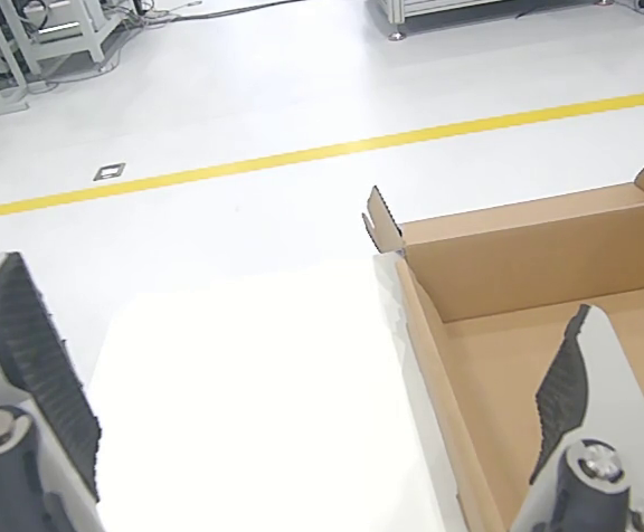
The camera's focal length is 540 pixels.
viewer distance to pixel column 39, row 225: 2.04 meters.
pixel column 41, row 408 compared to pixel column 174, row 26, nearer: Pixel column 41, row 408.
which farther pixel column 59, row 2 vs pixel column 32, row 363: Pixel column 59, row 2.
pixel column 303, row 309 camera depth: 0.44 meters.
depth at pixel column 605, row 149: 1.86 meters.
